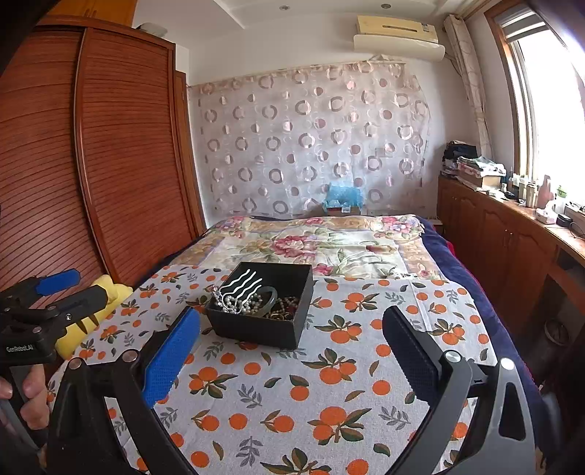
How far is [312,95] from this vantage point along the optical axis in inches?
67.55

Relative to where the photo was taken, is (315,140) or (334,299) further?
(315,140)

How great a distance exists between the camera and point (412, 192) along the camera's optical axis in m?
1.885

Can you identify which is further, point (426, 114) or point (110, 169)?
point (426, 114)

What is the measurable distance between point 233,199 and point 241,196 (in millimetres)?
92

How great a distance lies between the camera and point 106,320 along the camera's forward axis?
0.334 meters

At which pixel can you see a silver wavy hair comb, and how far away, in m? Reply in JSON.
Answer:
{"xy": [243, 283], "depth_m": 0.355}

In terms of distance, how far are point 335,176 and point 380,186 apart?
44.0 centimetres

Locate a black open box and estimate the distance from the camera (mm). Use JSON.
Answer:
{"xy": [252, 330], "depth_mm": 277}

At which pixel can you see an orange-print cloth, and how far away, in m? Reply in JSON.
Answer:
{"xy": [329, 387], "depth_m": 0.220}

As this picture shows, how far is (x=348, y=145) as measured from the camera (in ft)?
6.164

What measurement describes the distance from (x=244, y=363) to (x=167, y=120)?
1403 mm

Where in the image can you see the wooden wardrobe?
(91, 164)

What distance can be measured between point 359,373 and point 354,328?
0.078 m

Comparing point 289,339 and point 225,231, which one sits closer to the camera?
point 289,339

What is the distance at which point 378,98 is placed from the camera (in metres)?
1.602

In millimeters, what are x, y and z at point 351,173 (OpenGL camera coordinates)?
(569, 686, -1996)

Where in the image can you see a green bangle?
(268,297)

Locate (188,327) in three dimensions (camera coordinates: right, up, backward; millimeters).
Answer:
(-50, -39, -95)

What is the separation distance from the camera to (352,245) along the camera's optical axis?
3.804 feet

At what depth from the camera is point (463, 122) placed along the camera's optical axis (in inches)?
57.60

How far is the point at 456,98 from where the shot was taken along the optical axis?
137.4 centimetres

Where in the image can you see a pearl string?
(234,303)
